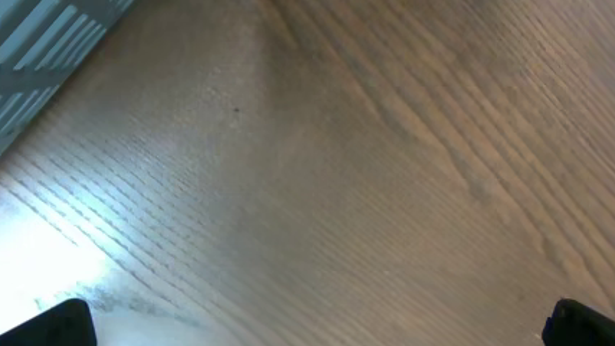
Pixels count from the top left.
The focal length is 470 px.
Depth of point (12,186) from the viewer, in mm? approximately 277 millimetres
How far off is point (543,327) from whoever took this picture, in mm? approximately 376 millimetres
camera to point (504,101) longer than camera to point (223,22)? yes
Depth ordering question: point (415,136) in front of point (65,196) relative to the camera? no
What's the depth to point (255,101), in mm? approximately 300 millimetres
